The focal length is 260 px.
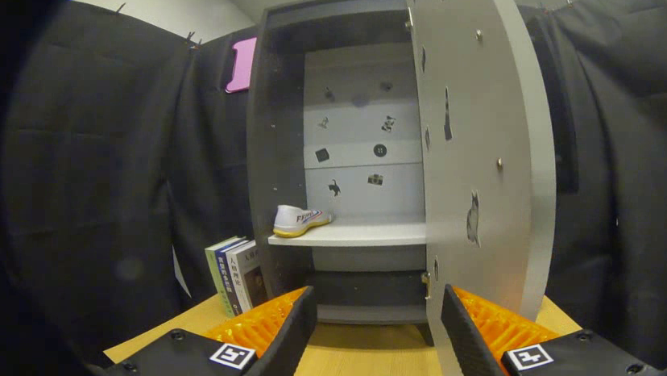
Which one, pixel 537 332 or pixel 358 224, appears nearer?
pixel 537 332

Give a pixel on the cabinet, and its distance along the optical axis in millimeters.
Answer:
(348, 152), 720 millimeters

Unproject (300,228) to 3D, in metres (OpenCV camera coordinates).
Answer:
(-0.069, 0.092, 0.522)

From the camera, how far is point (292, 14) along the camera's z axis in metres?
0.49

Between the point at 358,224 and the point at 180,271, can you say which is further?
the point at 180,271

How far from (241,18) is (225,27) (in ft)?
1.04

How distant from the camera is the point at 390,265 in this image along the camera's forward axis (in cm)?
69.0

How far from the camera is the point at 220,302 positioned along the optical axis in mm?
716

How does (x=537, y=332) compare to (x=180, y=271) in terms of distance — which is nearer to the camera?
(x=537, y=332)

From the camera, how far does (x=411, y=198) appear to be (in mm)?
683

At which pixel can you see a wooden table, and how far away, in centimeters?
(348, 370), 40.1 centimeters

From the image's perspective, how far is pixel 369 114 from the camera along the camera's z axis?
0.70 metres

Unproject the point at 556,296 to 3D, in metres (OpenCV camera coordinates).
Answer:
(0.775, 0.468, 0.622)

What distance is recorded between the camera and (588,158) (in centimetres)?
58.8

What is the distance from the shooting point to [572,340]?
0.05 metres

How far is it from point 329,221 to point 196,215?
2.110ft

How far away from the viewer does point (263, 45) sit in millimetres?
508

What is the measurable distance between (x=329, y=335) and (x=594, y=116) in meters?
1.17

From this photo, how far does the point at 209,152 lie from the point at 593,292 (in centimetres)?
161.1
